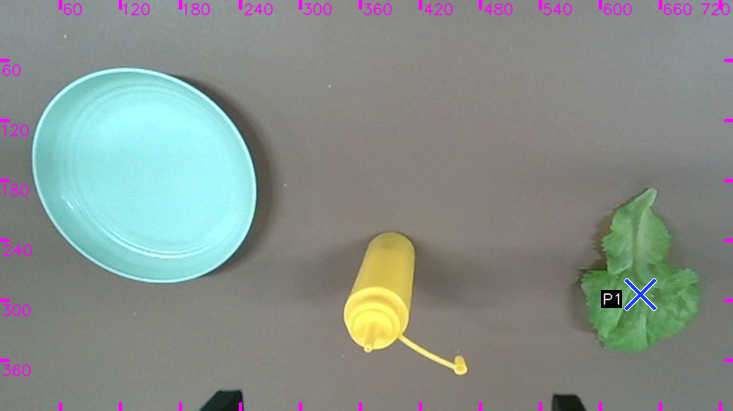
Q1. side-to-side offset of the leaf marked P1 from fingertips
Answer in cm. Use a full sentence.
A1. The left/right gap between the gripper fingers and the leaf marked P1 measures 21.8 centimetres right.

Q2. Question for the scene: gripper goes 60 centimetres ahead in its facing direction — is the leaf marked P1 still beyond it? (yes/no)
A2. no

